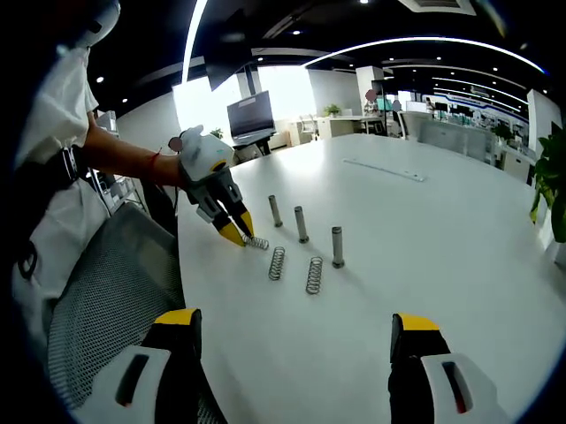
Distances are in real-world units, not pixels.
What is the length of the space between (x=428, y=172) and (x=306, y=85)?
16.827 ft

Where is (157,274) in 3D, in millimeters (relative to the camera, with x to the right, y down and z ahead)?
(-237, 86, 262)

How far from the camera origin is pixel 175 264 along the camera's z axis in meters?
0.331

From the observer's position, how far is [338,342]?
154mm

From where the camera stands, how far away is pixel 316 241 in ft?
0.950

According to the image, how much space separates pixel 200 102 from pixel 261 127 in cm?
354.0

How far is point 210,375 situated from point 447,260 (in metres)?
0.329

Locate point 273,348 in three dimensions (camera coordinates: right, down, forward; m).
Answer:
(-0.018, 0.124, 0.160)

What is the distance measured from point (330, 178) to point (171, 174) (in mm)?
392

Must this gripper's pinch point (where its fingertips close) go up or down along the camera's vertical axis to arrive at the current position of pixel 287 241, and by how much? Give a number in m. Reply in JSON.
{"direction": "up", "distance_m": 0.036}

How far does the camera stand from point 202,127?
0.706 ft

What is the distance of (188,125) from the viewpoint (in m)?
3.180

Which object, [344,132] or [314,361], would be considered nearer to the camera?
[314,361]

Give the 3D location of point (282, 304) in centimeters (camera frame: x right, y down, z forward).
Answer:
(-1.1, 9.2, 20.5)

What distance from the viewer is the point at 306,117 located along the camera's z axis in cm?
422.2

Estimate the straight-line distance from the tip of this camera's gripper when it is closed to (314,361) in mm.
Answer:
70

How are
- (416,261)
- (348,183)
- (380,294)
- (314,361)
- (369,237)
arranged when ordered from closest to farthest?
(314,361)
(380,294)
(416,261)
(369,237)
(348,183)

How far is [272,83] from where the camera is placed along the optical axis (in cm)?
367.7

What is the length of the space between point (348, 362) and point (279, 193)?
15.93 inches

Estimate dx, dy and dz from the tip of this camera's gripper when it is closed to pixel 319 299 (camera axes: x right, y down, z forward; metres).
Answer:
(0.028, 0.022, 0.077)

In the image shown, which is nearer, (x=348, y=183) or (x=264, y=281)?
(x=264, y=281)

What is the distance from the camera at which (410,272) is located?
0.200 metres

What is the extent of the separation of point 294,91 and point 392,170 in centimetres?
485.2

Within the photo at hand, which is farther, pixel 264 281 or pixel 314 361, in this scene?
pixel 264 281

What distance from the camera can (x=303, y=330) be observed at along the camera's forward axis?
0.565 feet

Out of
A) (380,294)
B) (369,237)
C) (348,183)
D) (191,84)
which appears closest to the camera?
(380,294)

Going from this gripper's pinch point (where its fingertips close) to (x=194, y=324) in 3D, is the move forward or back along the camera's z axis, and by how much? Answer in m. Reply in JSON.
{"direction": "back", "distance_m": 0.043}
